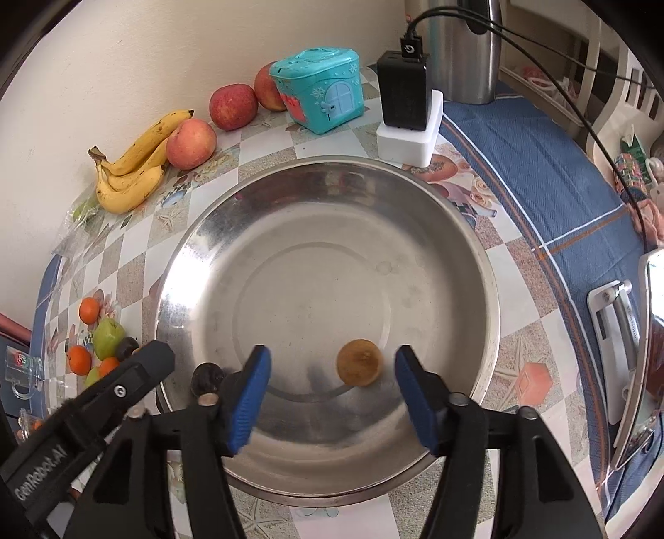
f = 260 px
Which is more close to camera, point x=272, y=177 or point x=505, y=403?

point x=505, y=403

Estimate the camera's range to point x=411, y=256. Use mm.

168

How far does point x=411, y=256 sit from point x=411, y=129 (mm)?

117

